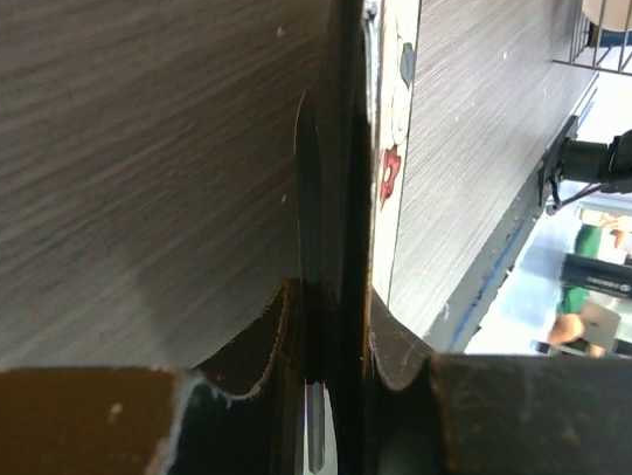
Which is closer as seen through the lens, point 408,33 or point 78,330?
point 78,330

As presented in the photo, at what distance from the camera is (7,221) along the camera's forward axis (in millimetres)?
129

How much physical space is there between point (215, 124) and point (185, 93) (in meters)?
0.018

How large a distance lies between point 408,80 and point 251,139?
9.0cm

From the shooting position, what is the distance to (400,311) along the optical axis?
0.355 metres

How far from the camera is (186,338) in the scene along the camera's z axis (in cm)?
19.0

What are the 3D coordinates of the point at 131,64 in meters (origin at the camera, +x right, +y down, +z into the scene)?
(-0.058, -0.054, 0.145)

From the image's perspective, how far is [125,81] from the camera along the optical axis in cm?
14.5

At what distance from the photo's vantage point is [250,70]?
0.602 ft

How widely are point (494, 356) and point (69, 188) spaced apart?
13.9 cm

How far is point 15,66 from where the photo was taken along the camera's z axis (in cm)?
12.2

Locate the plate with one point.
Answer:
(387, 125)

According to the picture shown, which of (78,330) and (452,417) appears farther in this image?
(78,330)

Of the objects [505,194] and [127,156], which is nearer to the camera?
[127,156]

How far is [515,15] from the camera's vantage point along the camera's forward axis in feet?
1.356

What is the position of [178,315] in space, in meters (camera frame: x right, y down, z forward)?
(-0.054, 0.031, 0.183)

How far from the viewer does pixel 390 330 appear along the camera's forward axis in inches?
3.83

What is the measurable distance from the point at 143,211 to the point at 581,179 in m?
0.686
